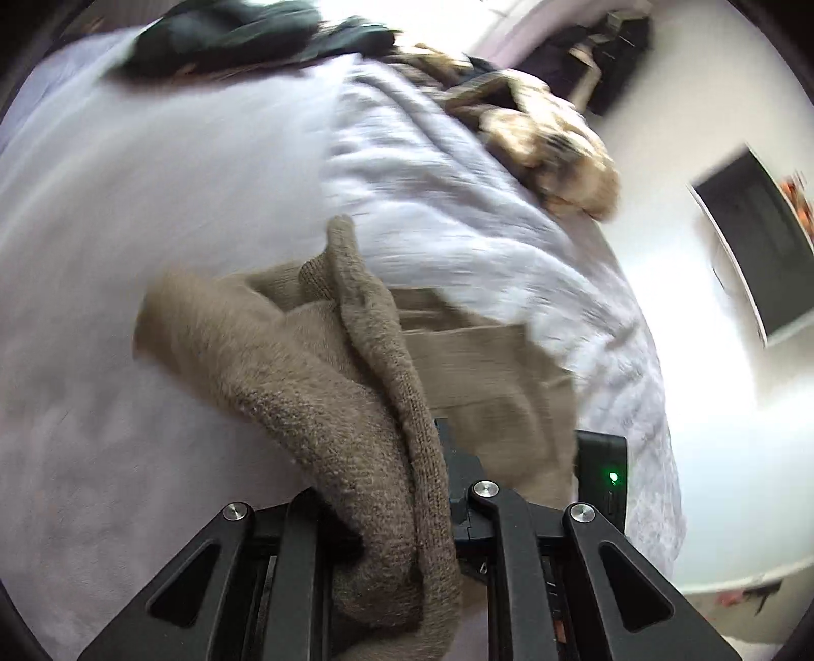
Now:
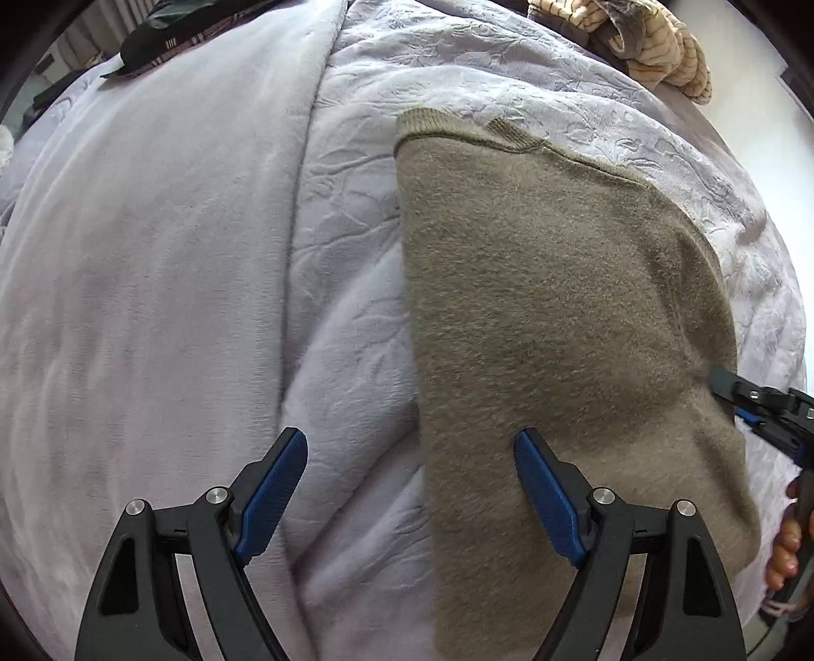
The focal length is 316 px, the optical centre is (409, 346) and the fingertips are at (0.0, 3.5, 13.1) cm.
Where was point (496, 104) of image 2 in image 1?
[448, 257]
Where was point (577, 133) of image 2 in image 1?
[499, 282]
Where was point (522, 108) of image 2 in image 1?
[465, 261]
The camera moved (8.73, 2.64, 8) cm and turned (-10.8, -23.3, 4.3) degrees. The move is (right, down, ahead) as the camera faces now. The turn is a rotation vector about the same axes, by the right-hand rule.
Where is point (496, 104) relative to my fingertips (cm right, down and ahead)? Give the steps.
In image 1: (448, 257)
Lens distortion: too large to triangulate
Estimated depth ≈ 17.9 cm
Right of the camera ≈ 6.6 cm
Down from the camera ≈ -18.3 cm
Offset = (right, down, depth) - fingertips = (6.6, -18.3, 17.9) - (0.0, 3.5, 13.1) = (6.6, -21.8, 4.8) cm
Between the fingers? no
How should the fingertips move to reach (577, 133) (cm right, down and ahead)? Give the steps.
In image 1: (499, 282)
Lens distortion: too large to triangulate
Estimated depth ≈ 18.2 cm
Right of the camera ≈ 13.4 cm
Down from the camera ≈ -17.0 cm
Offset = (right, down, depth) - fingertips = (13.4, -17.0, 18.2) - (0.0, 3.5, 13.1) = (13.4, -20.5, 5.1) cm
Between the fingers? no
